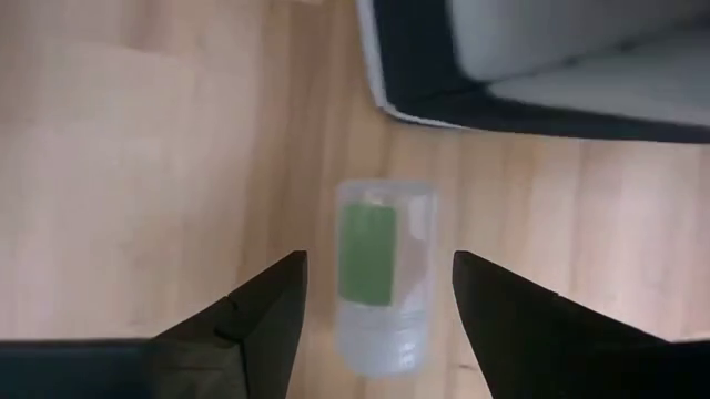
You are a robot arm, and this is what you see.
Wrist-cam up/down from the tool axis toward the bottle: up
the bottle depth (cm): 11.7
